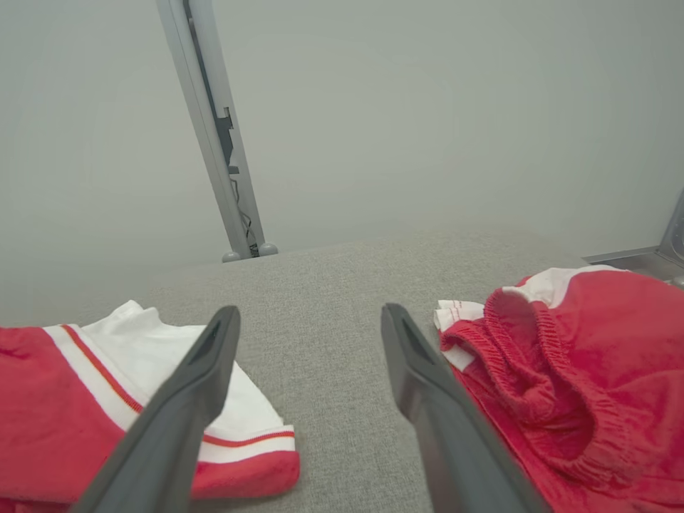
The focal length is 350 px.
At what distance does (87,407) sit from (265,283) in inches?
8.76

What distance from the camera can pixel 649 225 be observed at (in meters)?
0.85

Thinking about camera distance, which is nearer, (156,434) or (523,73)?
(156,434)

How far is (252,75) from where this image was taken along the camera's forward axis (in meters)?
0.58

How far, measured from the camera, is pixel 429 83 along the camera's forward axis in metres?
0.63

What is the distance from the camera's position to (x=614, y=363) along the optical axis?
0.633ft

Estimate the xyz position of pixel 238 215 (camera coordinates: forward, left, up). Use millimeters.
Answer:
(678, 204, 81)

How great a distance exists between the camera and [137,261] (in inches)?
26.17

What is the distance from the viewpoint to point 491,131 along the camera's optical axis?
690 mm

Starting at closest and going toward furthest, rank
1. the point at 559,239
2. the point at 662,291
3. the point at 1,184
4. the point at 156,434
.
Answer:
the point at 156,434
the point at 662,291
the point at 1,184
the point at 559,239

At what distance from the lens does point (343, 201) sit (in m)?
0.70

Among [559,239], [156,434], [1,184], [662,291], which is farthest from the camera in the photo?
[559,239]

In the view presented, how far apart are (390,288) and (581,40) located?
0.62m

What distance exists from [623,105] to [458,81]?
330 millimetres

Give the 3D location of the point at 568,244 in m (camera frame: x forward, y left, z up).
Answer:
(0.838, -0.503, 0.026)

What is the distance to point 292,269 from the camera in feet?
1.25

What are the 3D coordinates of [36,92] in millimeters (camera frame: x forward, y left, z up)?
(516, 482, 261)

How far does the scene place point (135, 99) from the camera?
1.813 ft

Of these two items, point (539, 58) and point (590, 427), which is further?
point (539, 58)

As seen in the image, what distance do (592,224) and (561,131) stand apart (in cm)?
23.9

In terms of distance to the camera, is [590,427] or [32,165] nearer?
[590,427]

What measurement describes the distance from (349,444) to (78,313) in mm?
308

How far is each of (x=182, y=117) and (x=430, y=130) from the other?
433 millimetres
